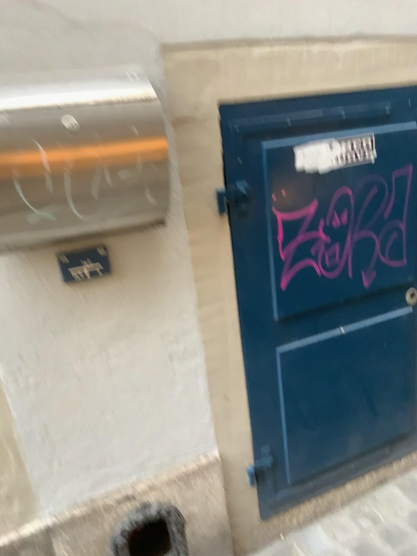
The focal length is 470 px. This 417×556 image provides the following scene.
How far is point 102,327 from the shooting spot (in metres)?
1.13

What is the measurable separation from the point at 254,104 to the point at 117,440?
0.93m

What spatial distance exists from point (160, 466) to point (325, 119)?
3.45ft

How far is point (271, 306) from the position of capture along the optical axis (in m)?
1.31

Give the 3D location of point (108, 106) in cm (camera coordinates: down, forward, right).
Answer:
(-33, 92, -20)

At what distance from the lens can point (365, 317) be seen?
1.47 meters

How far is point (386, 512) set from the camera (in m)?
1.58

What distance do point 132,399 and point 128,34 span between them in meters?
0.87

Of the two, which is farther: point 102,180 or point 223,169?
point 223,169

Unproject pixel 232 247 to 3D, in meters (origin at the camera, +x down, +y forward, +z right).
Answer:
(-0.08, 1.22, 0.06)

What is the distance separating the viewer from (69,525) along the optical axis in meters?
1.22

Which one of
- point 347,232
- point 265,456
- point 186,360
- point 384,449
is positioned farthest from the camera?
point 384,449

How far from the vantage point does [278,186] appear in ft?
4.00

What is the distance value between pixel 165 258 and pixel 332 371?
68 cm

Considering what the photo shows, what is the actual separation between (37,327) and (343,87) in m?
0.99

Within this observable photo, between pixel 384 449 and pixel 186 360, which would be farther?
pixel 384 449

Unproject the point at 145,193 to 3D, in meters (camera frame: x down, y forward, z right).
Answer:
(-0.18, 0.99, -0.14)

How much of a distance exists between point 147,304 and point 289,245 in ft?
1.37

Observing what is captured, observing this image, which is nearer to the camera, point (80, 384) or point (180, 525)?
point (80, 384)

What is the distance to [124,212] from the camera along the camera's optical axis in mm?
1007

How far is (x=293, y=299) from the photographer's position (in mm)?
1330

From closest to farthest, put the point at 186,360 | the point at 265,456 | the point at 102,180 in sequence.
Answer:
the point at 102,180 → the point at 186,360 → the point at 265,456

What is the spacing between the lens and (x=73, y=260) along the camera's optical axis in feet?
3.46
